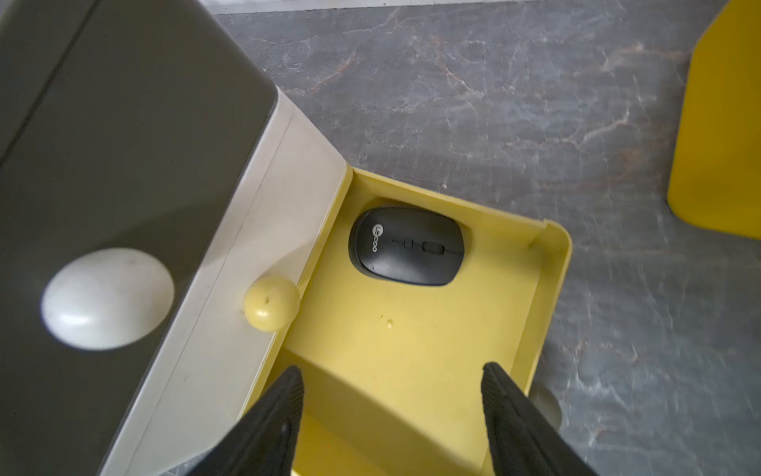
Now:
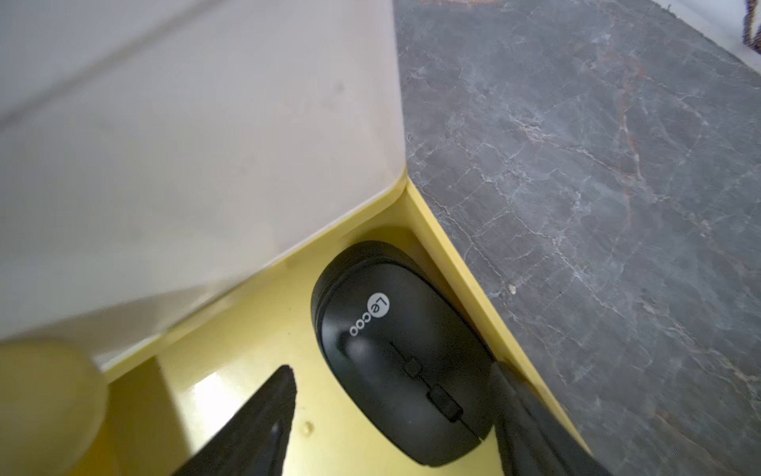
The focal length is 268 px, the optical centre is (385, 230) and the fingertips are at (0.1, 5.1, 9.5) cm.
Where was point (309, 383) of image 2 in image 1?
[378, 301]
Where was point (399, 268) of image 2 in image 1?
[378, 211]
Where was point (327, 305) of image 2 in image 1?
[358, 253]
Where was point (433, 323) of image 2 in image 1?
[408, 220]
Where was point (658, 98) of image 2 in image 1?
[455, 47]
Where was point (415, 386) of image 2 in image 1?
[415, 250]
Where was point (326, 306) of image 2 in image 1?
[358, 253]
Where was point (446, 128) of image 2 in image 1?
[366, 139]
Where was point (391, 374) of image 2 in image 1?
[403, 253]
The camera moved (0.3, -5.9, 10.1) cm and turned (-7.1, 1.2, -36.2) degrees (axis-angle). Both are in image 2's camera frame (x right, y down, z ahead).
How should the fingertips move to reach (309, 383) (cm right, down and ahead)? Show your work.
Match in image 1: (378, 301)
Lens distortion: small
Corrected for the turn = (378, 301) rotated by (7.1, -1.2, 36.2) degrees = (343, 250)
Disparity in y = 250 - 383 = -133 px
Pixels from centre = 250 - 230 = 20 px
Depth = (focal length × move down - pixels from centre × move ahead) / disparity = (268 × (-5.9) - 20 × 10.1) / (-133) = (-1581.2 - 202) / (-133) = -1783.2 / (-133) = 13.4 cm
Right of the camera ≈ -3.8 cm
Down from the camera ≈ 7.1 cm
Offset = (right, down, depth) - fingertips = (-3.8, 7.1, 13.4) - (0.1, 5.1, 9.5) = (-3.9, 2.0, 3.9) cm
Between the fingers? no
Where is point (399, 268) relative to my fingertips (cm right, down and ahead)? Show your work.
Match in image 1: (378, 211)
Lens distortion: small
Corrected for the turn = (378, 211) rotated by (7.1, -1.2, 36.2) degrees = (396, 177)
Disparity in y = 177 - 268 = -91 px
Pixels from centre = 177 - 230 = -53 px
Depth = (focal length × move down - pixels from centre × move ahead) / disparity = (268 × (-5.9) - (-53) × 10.1) / (-91) = (-1581.2 - (-535.3)) / (-91) = -1045.9 / (-91) = 11.5 cm
Right of the camera = (x - centre x) × depth / focal length = (399 - 385) × 11.5 / 268 = 0.6 cm
Down from the camera = (y - centre y) × depth / focal length = (268 - 230) × 11.5 / 268 = 1.6 cm
Offset = (right, down, depth) - fingertips = (0.6, 1.6, 11.5) - (0.1, 5.1, 9.5) = (0.5, -3.5, 2.0) cm
Between the fingers? no
